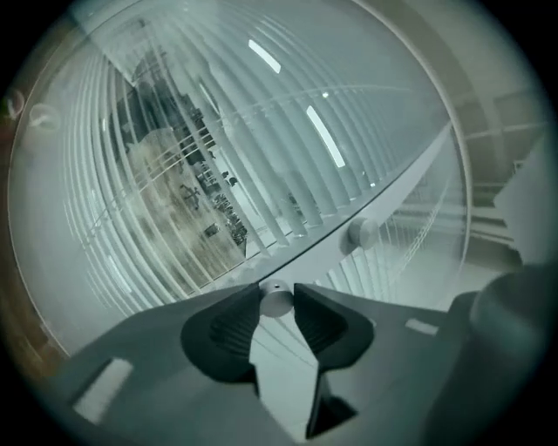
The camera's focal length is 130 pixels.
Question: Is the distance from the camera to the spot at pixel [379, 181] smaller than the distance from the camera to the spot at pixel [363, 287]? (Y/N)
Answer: Y

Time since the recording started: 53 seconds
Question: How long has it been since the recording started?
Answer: It has been 53 seconds since the recording started.

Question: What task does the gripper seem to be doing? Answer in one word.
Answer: Grasping

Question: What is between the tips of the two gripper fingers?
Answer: A small round knob is between the tips of the gripper fingers.

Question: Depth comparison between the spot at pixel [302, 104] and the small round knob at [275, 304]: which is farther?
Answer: the spot at pixel [302, 104]

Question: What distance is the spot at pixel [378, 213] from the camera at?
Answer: around 12.7 centimetres

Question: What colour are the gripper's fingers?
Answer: The gripper's fingers are black.

